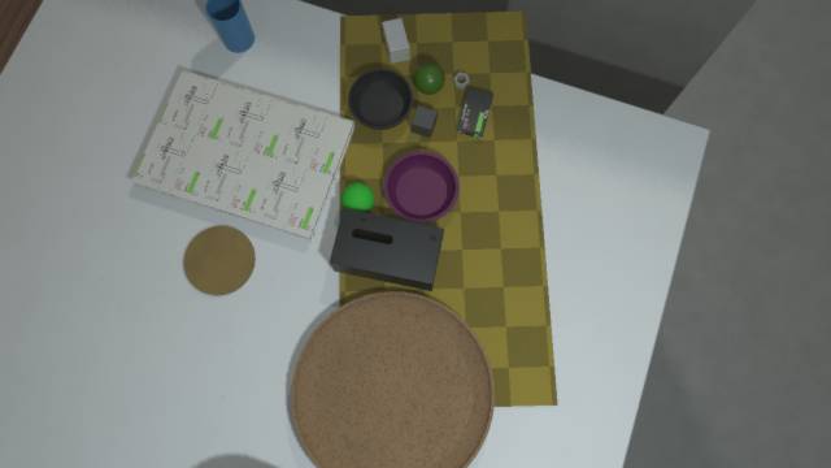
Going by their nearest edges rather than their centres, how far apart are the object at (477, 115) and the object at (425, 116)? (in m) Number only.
0.03

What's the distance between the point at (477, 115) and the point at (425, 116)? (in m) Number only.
0.07

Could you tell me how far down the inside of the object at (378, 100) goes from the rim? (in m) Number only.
0.02

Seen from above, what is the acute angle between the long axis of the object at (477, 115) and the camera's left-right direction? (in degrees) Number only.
75

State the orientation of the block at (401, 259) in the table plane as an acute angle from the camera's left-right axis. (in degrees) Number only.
12

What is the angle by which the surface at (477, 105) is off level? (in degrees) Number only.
0

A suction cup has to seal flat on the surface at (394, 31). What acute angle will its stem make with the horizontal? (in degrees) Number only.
89

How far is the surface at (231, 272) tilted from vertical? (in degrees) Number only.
90

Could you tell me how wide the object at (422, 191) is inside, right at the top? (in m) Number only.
0.09

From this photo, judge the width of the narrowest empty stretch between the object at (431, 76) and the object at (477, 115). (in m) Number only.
0.03

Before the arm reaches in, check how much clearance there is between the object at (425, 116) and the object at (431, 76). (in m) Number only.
0.02

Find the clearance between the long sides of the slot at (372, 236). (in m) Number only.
0.01

